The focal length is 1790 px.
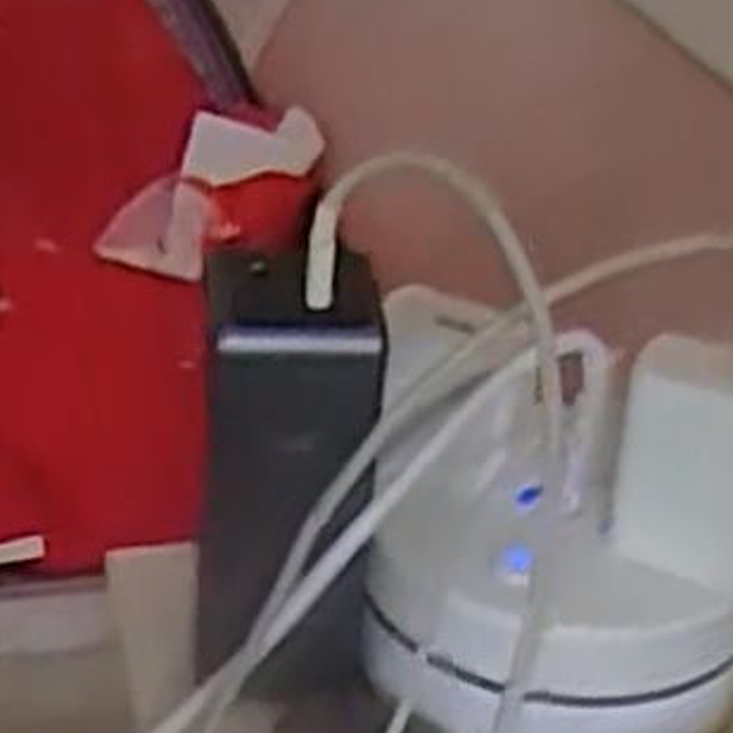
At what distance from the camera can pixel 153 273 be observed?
129.1 cm

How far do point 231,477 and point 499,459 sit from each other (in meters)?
0.082

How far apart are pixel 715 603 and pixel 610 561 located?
0.106 feet

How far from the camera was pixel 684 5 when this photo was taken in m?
1.437

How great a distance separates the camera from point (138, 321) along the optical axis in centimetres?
125.3

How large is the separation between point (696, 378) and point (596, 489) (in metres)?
0.064

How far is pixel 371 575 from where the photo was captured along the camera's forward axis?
0.526 metres

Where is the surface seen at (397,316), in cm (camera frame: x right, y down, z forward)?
(1.0, -1.5, 55.0)

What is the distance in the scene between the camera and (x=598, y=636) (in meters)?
0.496

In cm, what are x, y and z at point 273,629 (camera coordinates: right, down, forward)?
(-2.6, 7.4, 50.3)

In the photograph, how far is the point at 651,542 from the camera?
20.26 inches

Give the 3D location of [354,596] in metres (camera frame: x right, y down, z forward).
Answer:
(-0.003, 0.068, 0.528)

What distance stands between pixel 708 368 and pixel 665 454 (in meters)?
0.027

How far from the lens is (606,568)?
1.699ft

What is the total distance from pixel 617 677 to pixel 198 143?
843mm

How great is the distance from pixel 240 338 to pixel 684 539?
0.141 metres

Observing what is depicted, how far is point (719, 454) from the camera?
1.619 feet

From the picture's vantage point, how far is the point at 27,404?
1240 mm
